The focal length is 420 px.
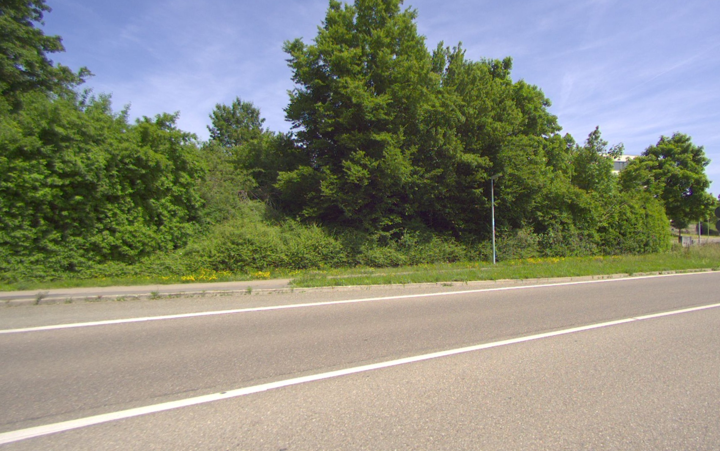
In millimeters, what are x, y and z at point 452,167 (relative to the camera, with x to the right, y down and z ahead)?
(4770, -2841, 21342)

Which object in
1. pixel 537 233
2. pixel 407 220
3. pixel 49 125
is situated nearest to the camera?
pixel 49 125

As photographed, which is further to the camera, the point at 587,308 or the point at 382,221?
the point at 382,221

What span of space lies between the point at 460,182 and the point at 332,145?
6442mm

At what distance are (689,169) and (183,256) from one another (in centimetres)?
3729

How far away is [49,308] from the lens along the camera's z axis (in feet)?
24.9

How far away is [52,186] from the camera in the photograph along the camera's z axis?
1135 cm

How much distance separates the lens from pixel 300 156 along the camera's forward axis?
19.8 meters

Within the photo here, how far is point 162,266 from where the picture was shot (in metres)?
13.1

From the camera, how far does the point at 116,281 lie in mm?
11494

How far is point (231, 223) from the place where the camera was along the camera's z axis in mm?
15271

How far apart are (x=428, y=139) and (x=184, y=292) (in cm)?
1249

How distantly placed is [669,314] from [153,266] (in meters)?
13.1

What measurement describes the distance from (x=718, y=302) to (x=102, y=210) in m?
15.5

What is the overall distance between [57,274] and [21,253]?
968mm

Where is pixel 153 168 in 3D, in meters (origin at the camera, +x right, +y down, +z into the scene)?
(-6.32, -1.67, 12.83)

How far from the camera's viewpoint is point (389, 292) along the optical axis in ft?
31.6

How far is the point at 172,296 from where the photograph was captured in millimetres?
9030

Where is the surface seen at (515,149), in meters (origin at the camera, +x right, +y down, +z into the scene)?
(8.22, -3.85, 21.84)

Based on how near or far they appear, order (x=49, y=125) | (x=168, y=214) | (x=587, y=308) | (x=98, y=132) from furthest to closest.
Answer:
(x=168, y=214)
(x=98, y=132)
(x=49, y=125)
(x=587, y=308)

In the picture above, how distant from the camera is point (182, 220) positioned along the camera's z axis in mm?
14660

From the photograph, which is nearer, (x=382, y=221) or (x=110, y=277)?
(x=110, y=277)

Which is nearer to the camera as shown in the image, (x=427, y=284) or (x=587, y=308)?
(x=587, y=308)
